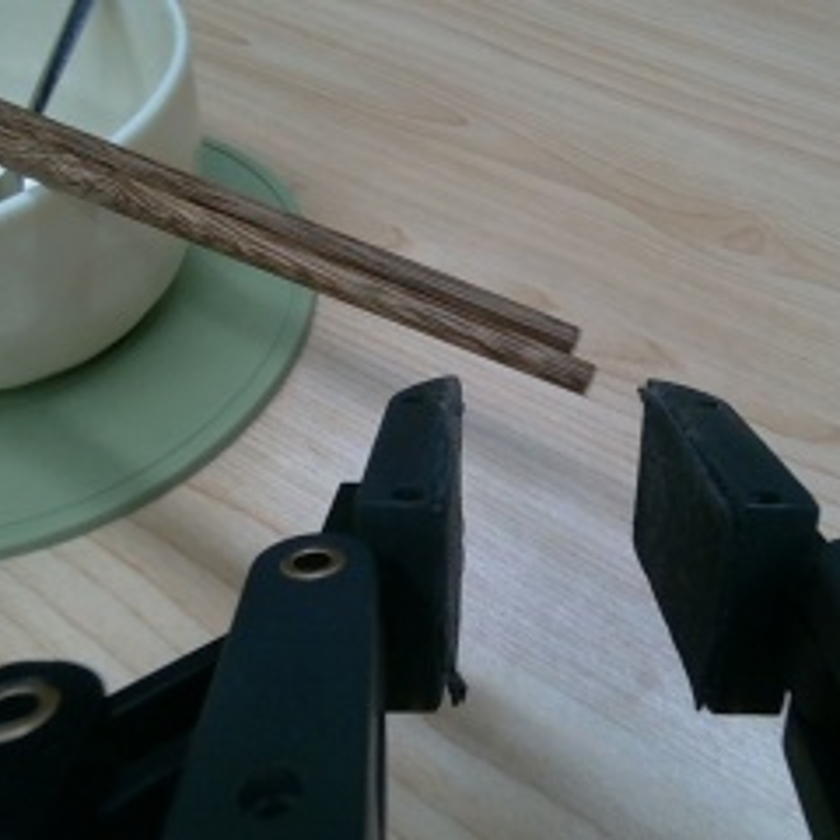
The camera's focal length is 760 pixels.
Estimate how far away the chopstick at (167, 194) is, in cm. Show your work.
Physical size ≈ 1.1 cm
Endpoints: (156, 225), (178, 169)
Apparent size = √((178 − 156)² + (225 − 169)²) = 60 px
Distance = focal length × physical size ÷ apparent size = 760 × 1.1 ÷ 60 = 13.9 cm
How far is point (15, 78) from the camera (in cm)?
20.5
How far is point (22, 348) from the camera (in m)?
0.16
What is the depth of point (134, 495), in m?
0.17
